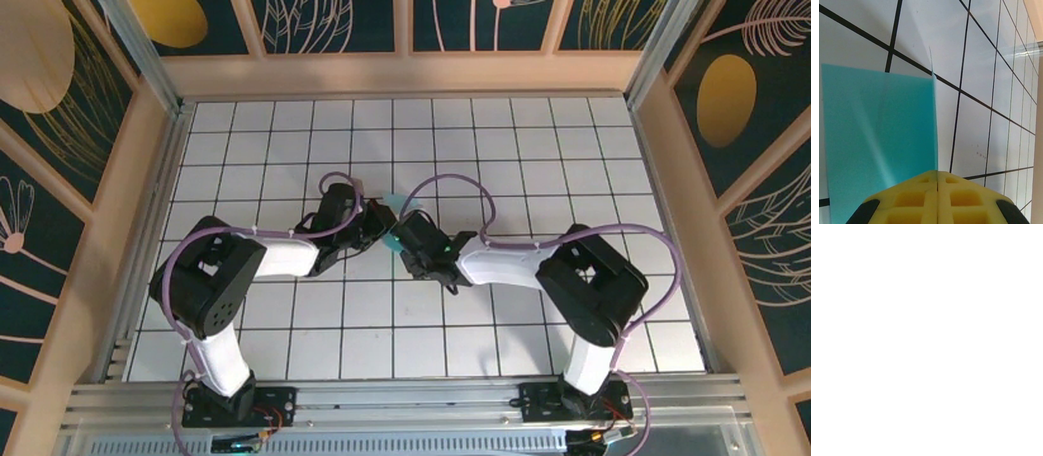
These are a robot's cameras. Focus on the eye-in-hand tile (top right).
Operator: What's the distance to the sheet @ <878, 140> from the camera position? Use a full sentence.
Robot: The camera's distance to the sheet @ <878, 140> comes out to 12.5 cm.
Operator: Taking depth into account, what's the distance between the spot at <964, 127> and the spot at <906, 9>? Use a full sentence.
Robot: The actual distance between the spot at <964, 127> and the spot at <906, 9> is close to 13.7 cm.
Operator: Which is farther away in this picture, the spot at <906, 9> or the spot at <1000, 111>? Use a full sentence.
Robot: Between the spot at <1000, 111> and the spot at <906, 9>, the one that lies farther from the camera is the spot at <1000, 111>.
